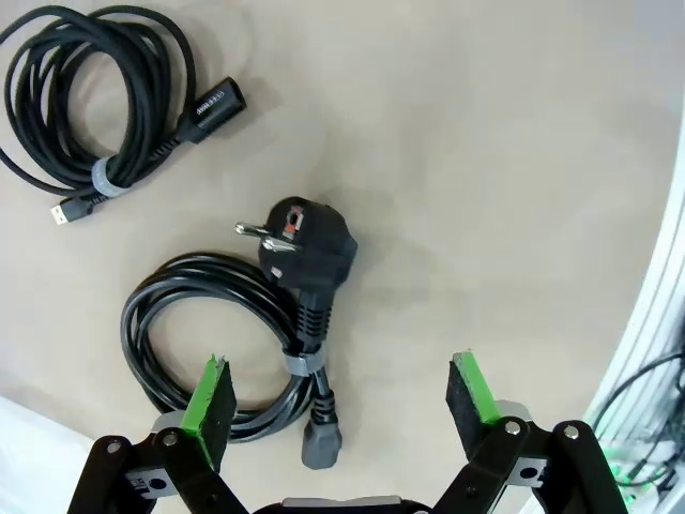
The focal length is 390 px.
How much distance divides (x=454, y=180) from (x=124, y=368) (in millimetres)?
236

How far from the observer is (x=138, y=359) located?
211 mm

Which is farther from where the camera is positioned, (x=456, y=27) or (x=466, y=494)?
(x=456, y=27)

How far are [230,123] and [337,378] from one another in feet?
0.48

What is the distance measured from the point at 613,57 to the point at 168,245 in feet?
0.83

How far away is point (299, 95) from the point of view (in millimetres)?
163

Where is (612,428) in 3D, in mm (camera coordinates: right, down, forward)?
(370, 224, 404)

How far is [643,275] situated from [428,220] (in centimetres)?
13.8

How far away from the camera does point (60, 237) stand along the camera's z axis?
0.20m

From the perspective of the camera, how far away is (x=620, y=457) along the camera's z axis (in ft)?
1.33

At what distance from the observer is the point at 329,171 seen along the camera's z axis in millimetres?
175

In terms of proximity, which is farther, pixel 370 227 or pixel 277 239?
pixel 370 227

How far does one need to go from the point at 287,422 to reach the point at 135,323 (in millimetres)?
109

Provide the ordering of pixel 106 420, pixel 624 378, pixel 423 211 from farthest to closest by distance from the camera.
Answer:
pixel 624 378
pixel 106 420
pixel 423 211

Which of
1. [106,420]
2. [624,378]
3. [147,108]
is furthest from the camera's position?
[624,378]

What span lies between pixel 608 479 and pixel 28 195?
12.28 inches

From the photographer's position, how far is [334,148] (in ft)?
0.56

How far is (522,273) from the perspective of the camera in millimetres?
184

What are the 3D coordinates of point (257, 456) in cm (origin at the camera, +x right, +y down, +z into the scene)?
(-5.9, 13.5, 24.7)

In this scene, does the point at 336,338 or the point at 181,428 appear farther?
the point at 336,338

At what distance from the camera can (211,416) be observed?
0.361ft

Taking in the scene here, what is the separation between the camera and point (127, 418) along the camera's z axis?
249 millimetres

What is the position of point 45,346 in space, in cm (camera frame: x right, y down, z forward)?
(-23.0, 6.4, 23.5)
